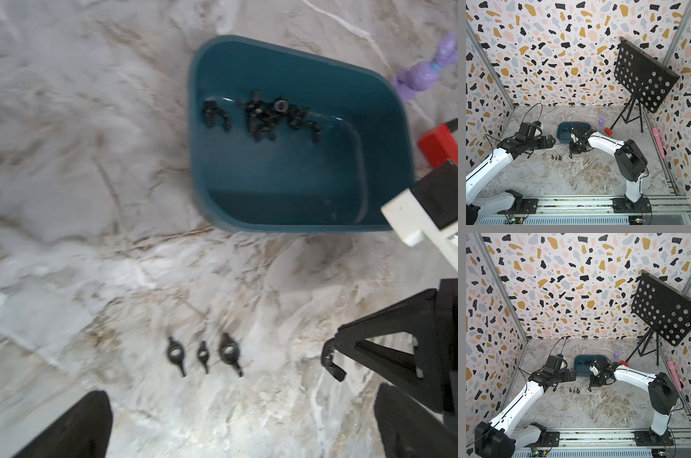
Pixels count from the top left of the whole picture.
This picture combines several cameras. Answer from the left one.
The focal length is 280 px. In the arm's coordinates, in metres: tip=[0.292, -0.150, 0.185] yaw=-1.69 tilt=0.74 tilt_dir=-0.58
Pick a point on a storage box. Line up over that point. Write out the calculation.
Storage box: pixel (280, 182)
Spot straight below the gripper: (174, 339)
Error right in the picture ≈ 0.110 m
Error up in the picture ≈ 0.153 m
Picture right, in the arm's axes = (cos(yaw), sin(yaw)) = (cos(-1.69), sin(-1.69)) = (-0.119, -0.993)
Picture up, in the arm's axes = (-sin(yaw), cos(yaw)) = (0.993, -0.119)
Move = error right × picture right + error up × picture up = 0.110 × (-0.119, -0.993) + 0.153 × (0.993, -0.119) = (0.139, -0.127) m
Target = tip + move = (0.292, -0.150) + (0.139, -0.127) = (0.431, -0.277) m
Length of the move = √(0.139² + (-0.127)²) = 0.188 m
Lined up already (within 0.02 m)? 0.188 ≥ 0.02, so no
